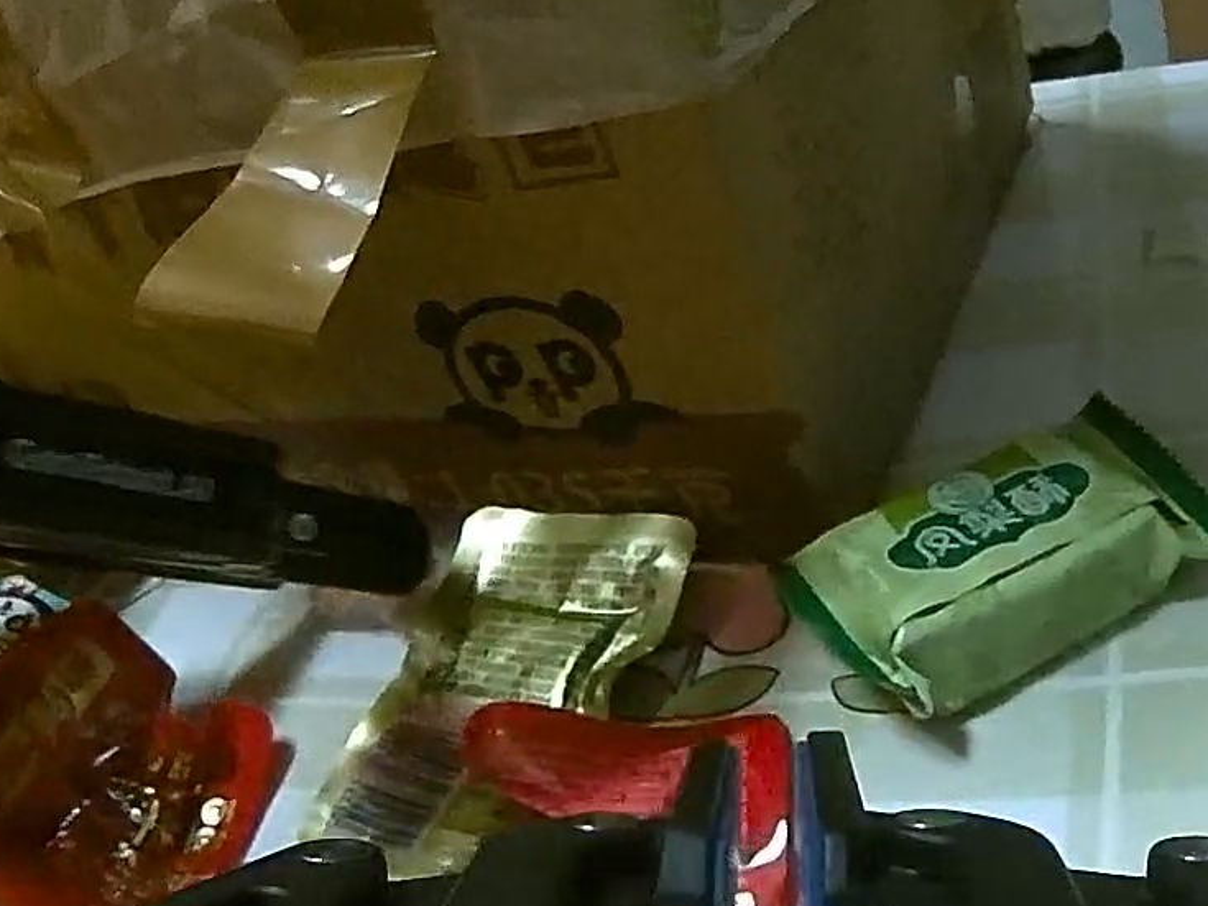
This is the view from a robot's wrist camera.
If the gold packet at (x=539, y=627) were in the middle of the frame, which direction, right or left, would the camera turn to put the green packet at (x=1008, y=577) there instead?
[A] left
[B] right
B
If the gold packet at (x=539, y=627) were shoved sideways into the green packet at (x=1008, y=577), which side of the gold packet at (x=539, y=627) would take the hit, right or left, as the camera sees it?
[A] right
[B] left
A
